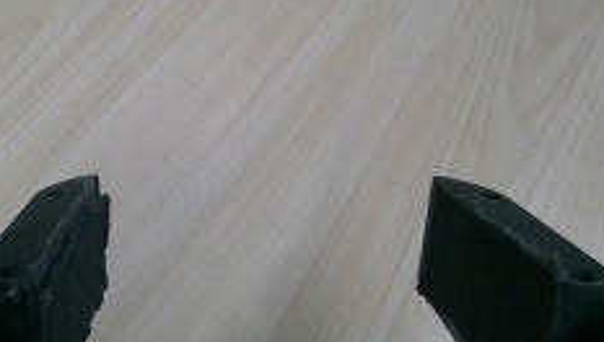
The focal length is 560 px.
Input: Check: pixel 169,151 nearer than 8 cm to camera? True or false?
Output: false
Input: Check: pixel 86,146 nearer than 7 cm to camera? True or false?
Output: false
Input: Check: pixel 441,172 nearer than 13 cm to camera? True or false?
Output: false
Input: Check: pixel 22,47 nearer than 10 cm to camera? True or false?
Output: false
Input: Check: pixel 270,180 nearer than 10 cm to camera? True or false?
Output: false
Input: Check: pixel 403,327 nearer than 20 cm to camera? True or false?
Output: true
